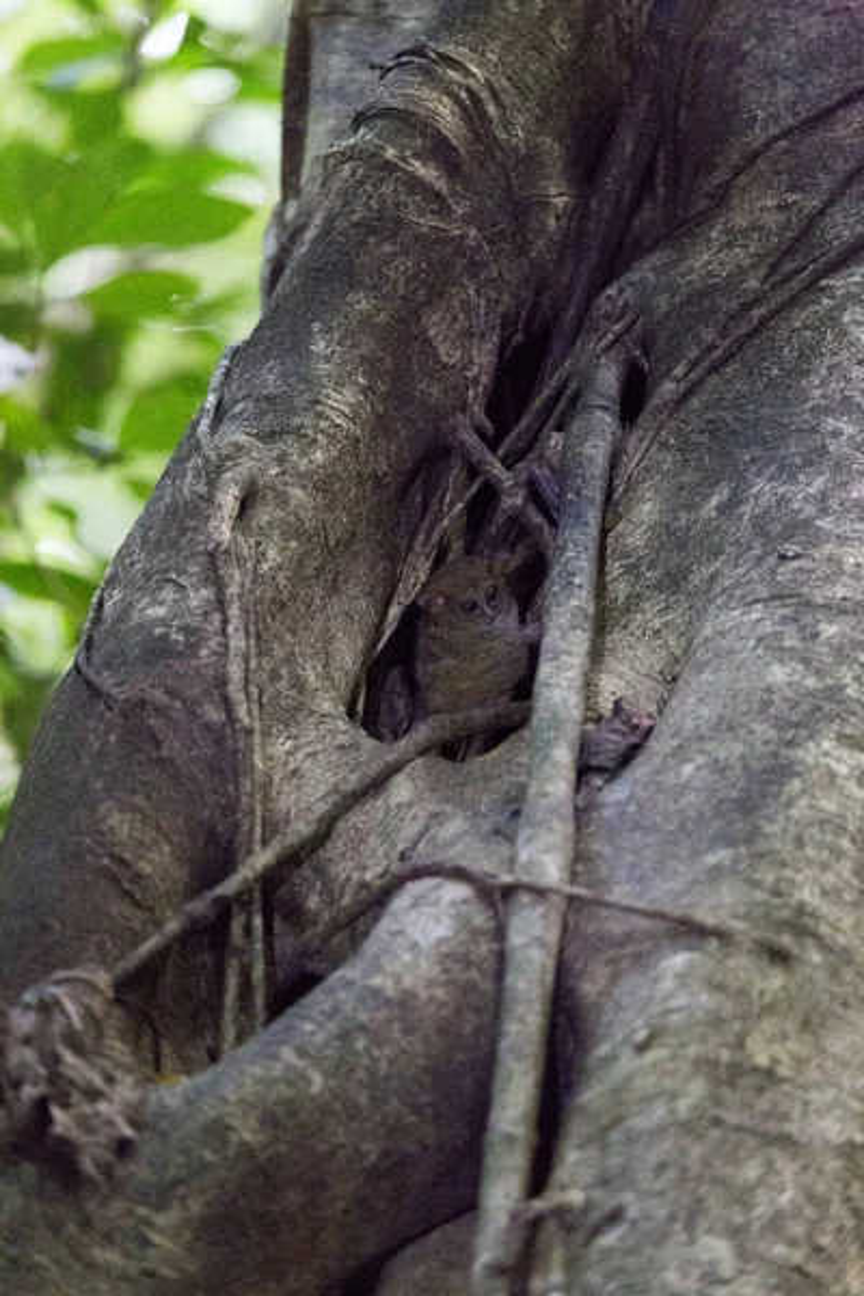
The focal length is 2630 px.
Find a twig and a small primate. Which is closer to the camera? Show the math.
Twig: pixel (515, 886), depth: about 159.1 cm
Small primate: pixel (469, 636), depth: about 197.8 cm
Compare the depths: 159.1 < 197.8
Closer: twig
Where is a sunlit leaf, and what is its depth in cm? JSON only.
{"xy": [169, 219], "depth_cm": 262.2}
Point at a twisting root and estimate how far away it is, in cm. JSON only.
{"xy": [320, 824], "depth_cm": 176.1}
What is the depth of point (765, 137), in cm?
226.9
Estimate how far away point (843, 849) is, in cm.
162.1
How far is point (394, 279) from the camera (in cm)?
212.5
